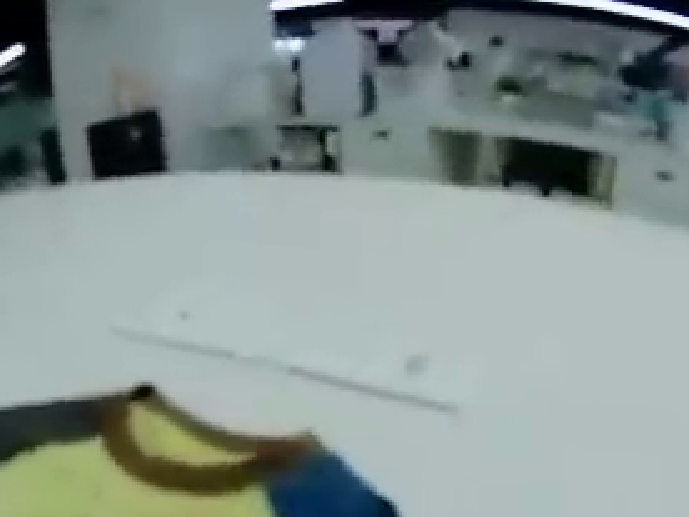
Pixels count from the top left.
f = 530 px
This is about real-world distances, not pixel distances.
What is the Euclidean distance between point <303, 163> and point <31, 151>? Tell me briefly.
I get 3.45 meters.

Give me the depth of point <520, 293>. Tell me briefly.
Its depth is about 0.46 meters.

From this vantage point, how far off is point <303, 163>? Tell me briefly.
It's roughly 2.95 meters from the lens.

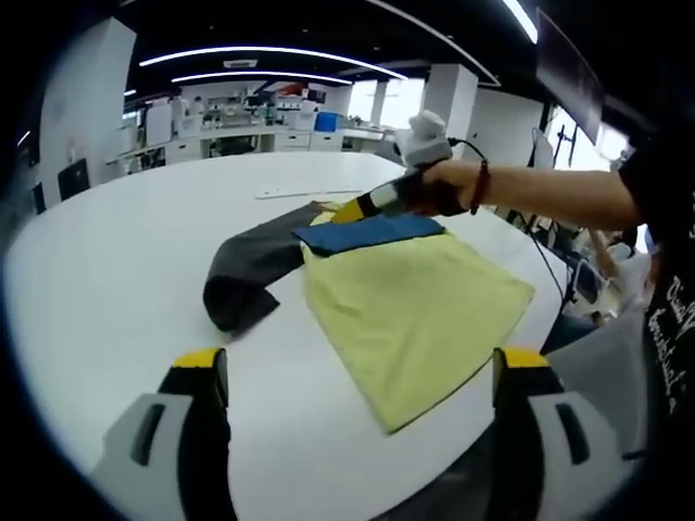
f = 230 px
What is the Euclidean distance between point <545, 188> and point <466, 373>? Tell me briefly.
I get 0.23 meters.

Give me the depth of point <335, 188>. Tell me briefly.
Its depth is about 0.62 meters.

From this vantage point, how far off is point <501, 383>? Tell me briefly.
It's roughly 0.07 meters from the lens.

